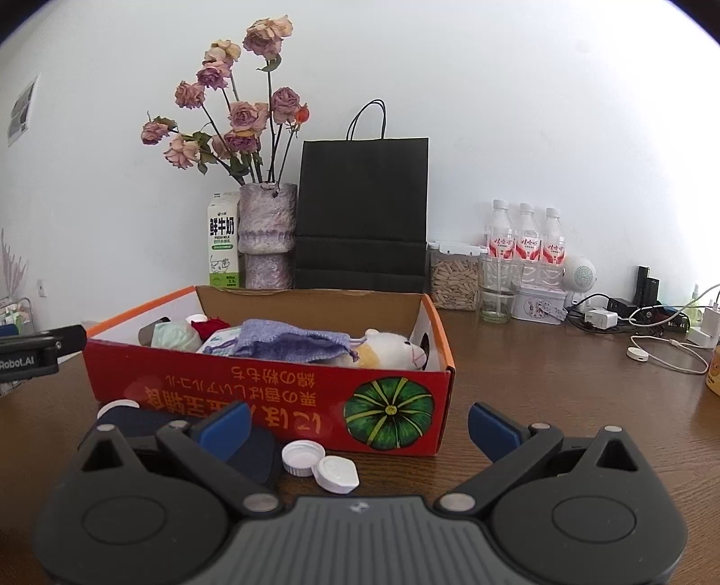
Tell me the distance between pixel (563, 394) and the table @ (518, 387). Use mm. 54 mm.
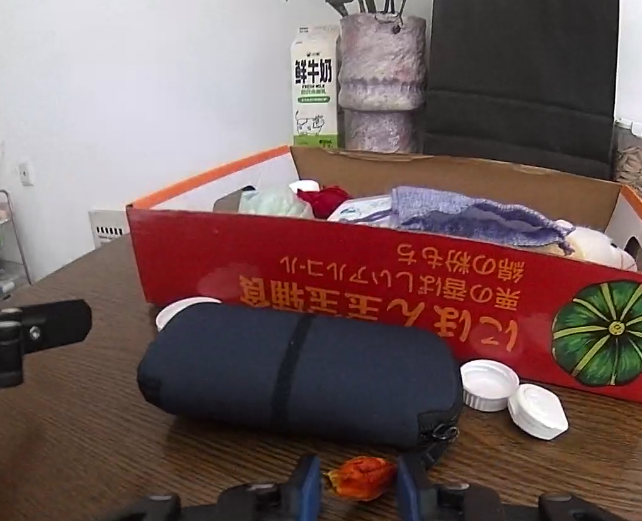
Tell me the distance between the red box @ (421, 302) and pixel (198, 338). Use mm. 106 mm.
